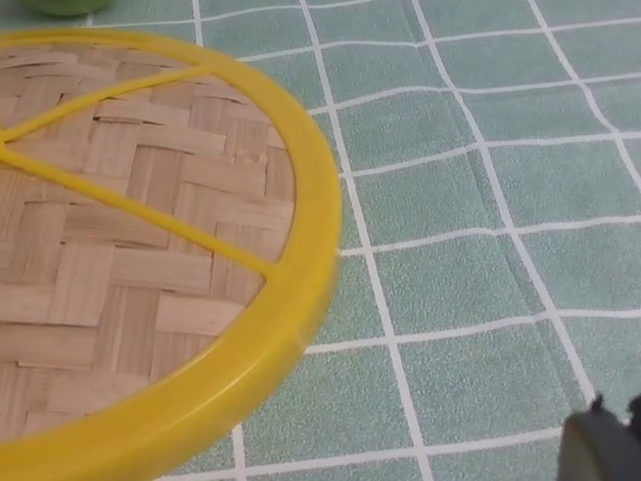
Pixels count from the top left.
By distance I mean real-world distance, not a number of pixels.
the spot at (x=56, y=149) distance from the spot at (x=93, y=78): 0.045 m
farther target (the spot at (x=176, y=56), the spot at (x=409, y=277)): The spot at (x=176, y=56)
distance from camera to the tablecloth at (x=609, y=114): 0.364 m
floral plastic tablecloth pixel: Not in the image
